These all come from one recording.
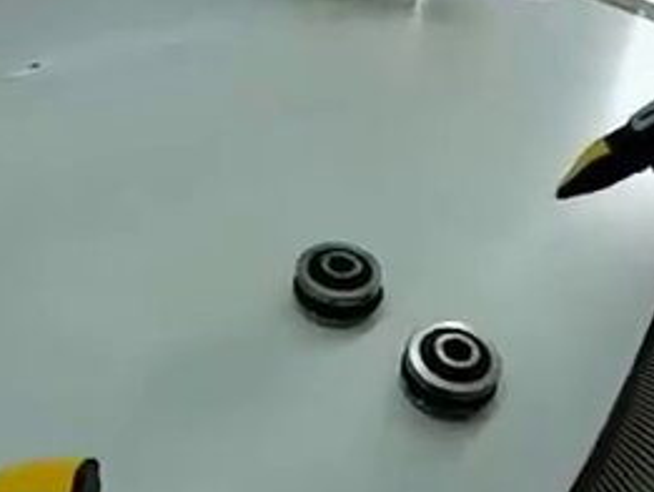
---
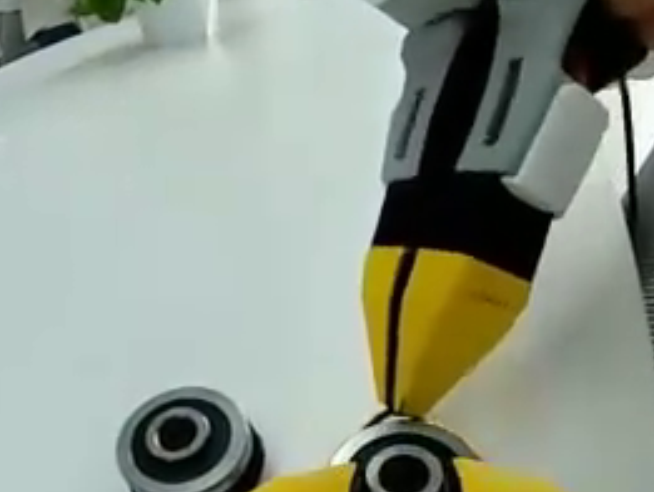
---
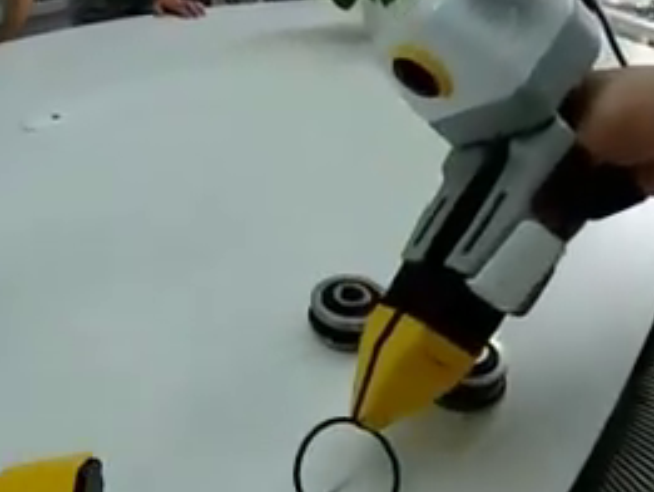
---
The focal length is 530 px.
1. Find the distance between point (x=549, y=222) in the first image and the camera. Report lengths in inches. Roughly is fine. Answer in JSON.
{"estimate_in": 13}
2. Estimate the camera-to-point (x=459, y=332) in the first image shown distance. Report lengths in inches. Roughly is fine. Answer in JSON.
{"estimate_in": 9}
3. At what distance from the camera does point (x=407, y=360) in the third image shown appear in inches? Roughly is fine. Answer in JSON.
{"estimate_in": 7}
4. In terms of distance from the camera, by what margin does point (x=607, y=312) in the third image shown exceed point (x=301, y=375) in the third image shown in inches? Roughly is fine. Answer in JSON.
{"estimate_in": 2}
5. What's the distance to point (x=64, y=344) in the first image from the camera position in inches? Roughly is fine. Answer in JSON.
{"estimate_in": 9}
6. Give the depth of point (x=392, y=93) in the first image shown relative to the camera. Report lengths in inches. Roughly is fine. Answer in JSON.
{"estimate_in": 20}
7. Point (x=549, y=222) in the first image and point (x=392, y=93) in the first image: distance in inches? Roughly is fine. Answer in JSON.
{"estimate_in": 9}
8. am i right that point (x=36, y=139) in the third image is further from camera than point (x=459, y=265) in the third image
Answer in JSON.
{"estimate": true}
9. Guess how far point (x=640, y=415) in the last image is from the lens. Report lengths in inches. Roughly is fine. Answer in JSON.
{"estimate_in": 10}
